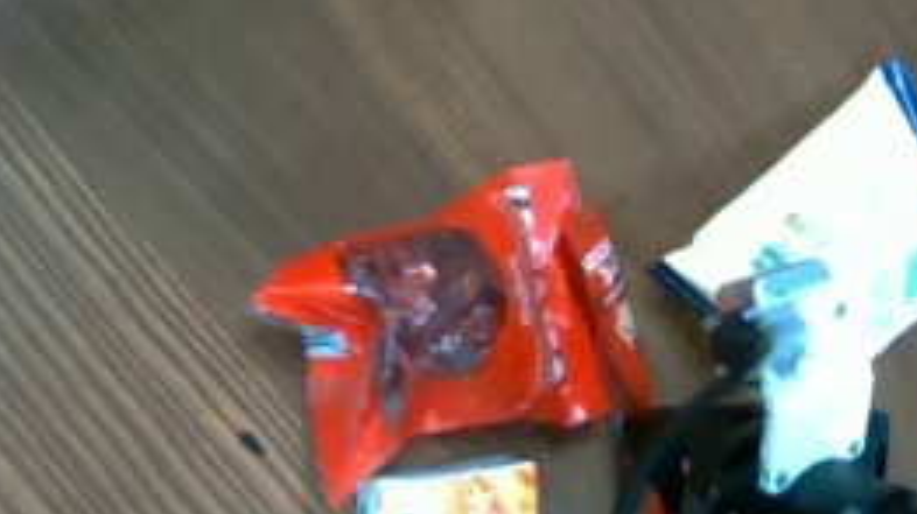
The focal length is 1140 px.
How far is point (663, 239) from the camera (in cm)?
55.1
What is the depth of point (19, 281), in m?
0.398
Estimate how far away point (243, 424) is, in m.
0.435
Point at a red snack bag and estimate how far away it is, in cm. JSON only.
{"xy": [442, 312], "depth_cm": 43.1}
